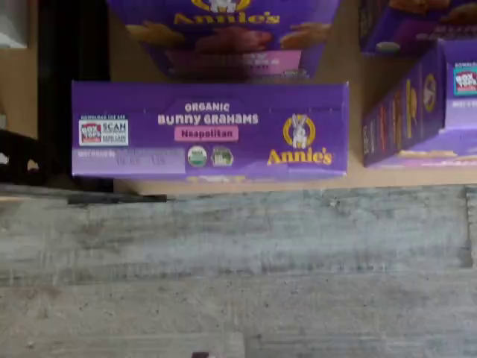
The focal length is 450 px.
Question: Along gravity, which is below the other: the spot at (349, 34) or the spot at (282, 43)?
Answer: It's the spot at (349, 34).

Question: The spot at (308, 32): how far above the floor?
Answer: It's 0.195 metres up.

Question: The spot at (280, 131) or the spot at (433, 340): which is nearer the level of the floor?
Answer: It's the spot at (433, 340).

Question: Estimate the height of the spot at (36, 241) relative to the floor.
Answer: Its height is 0.000 metres.

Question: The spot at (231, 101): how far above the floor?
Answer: It's 0.277 metres up.

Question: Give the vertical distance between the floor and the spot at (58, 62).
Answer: Its height is 0.140 metres.

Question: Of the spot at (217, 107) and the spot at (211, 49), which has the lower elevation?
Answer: The spot at (211, 49) is lower.

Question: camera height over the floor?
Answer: The camera is at 0.491 metres.

